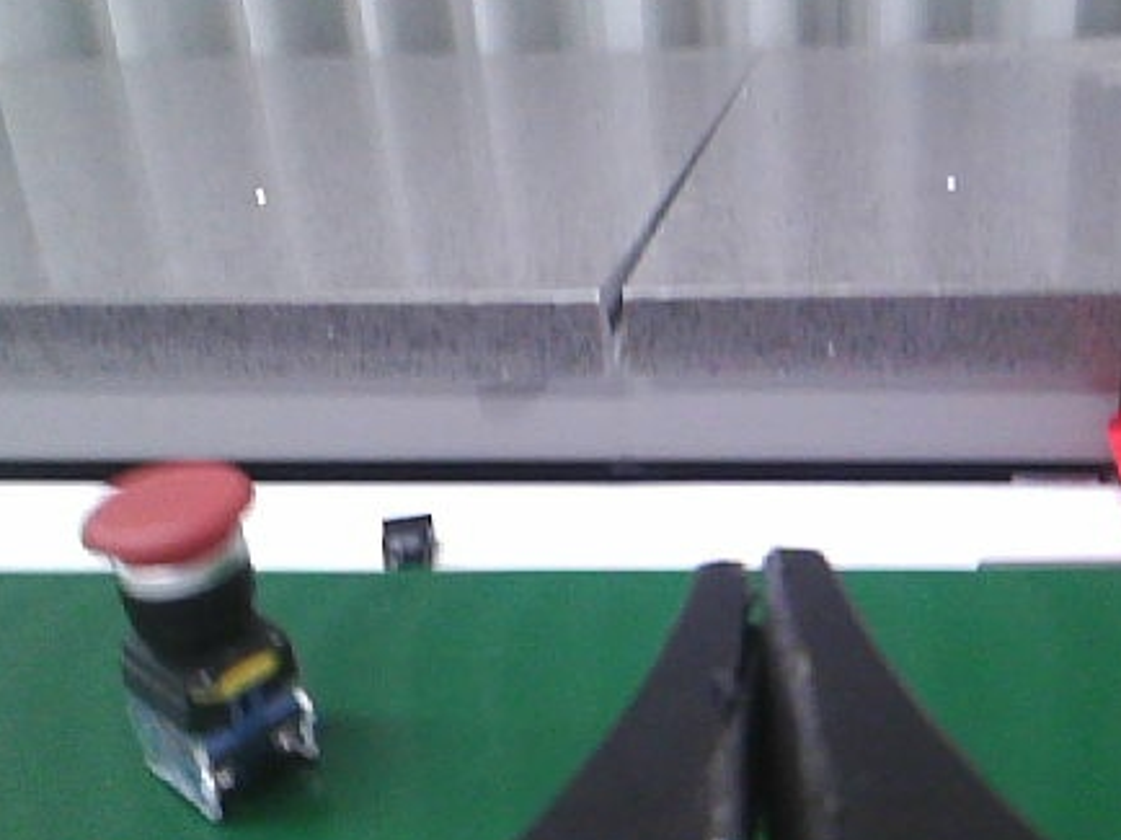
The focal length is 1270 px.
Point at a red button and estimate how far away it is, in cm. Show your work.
Location: (169, 515)
Edge pixels: (94, 514), (241, 514)
Apparent span = 241 - 94 = 147 px
Actual span ≈ 3.2 cm
Distance = focal length × actual span / apparent span = 1270 × 3.2 / 147 = 27.6 cm
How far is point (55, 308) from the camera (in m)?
0.570
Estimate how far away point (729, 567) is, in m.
0.108
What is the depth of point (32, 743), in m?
0.331
